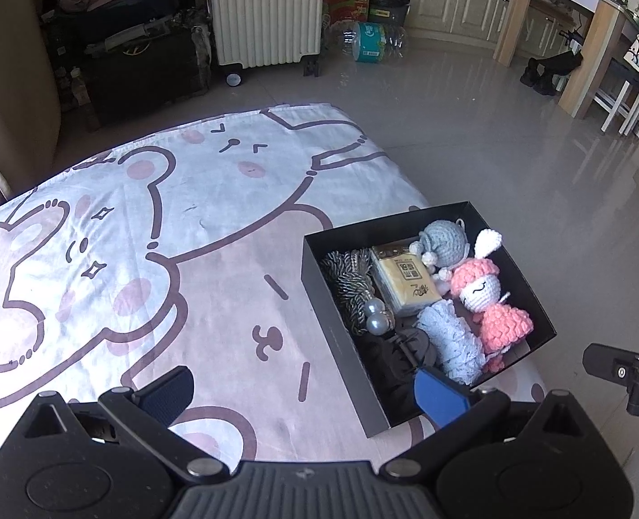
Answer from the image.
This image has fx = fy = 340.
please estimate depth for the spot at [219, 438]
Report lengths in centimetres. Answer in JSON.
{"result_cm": 24.9}

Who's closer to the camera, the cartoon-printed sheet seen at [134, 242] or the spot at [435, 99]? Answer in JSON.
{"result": "cartoon-printed sheet seen at [134, 242]"}

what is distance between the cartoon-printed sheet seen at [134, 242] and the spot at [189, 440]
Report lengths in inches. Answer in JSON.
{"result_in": 9.6}

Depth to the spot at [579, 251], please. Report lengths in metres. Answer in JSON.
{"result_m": 0.670}

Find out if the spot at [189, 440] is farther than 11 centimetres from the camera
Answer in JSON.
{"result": true}

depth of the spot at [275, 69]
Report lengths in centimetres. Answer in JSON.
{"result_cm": 106.7}

